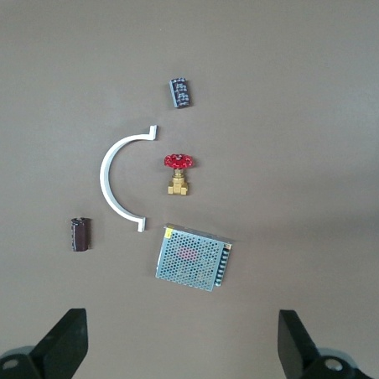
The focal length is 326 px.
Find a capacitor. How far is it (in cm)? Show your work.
Position in the image: (80, 233)
Endpoints: (80, 217), (80, 251)
Size in the image = 251 - 217 = 34 px
Real size ~ 6.5 cm
Distance from the camera = focal length * real size / size in the image = 326 * 6.5 / 34 = 62.3 cm
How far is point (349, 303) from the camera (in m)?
0.63
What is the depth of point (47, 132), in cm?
61.8
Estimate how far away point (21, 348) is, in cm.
69.0
